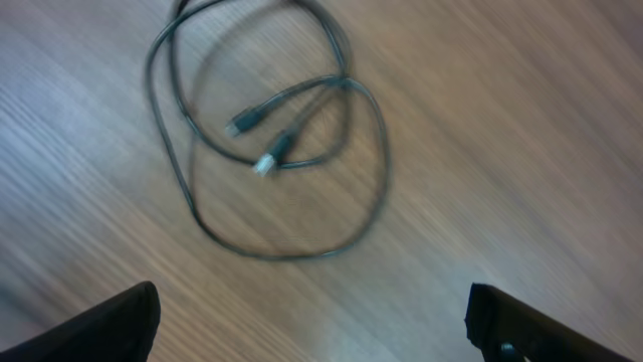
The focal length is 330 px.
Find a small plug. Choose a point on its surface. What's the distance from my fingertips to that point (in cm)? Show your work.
Where the fingertips would meet: pixel (317, 299), depth: about 9.5 cm
Small plug: pixel (246, 120), depth: about 20.6 cm
Forward = object depth - fingertip depth = 20.6 - 9.5 = 11.1 cm
Right of the fingertips: about -4.5 cm
Down from the fingertips: about -7.3 cm
Distance = sqrt(forward^2 + right^2 + down^2) = sqrt(11.1^2 + (-4.5)^2 + (-7.3)^2) = 14.0 cm
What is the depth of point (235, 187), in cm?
21.8
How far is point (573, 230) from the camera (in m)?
0.21
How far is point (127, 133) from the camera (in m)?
0.21
